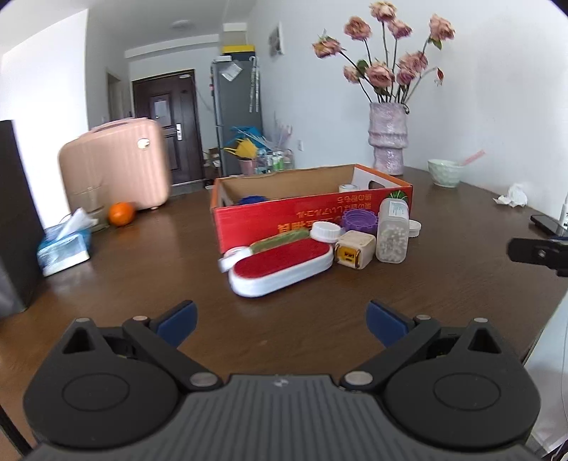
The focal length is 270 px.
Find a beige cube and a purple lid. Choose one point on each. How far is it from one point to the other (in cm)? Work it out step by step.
Beige cube: pixel (355, 248), depth: about 31.2 cm
Purple lid: pixel (358, 220), depth: about 36.1 cm
Gap in the image plane: about 4.1 cm
Depth gap = 36.1 - 31.2 = 4.9 cm
Distance = sqrt(gap in the image plane^2 + depth gap^2) = sqrt(4.1^2 + 4.9^2) = 6.4 cm
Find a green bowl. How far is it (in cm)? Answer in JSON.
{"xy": [445, 172], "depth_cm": 62.5}
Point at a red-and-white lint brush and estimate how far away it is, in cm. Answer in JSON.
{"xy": [280, 264], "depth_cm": 29.1}
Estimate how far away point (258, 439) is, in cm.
4.0
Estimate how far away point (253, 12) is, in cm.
245.1
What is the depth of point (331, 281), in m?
0.301
